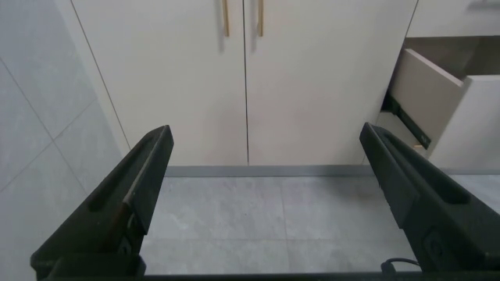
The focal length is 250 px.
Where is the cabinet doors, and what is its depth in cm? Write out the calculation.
Pixel: (242, 78)
Edge pixels: (105, 82), (244, 82)
Size in the image = 244 − 105 = 139 px
Physical size ≈ 40.1 cm
Depth = focal length × physical size ÷ size in the image = 250 × 40.1 ÷ 139 = 72.1 cm
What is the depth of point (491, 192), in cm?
95.0
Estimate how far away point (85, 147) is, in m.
0.686
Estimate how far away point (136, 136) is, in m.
0.837
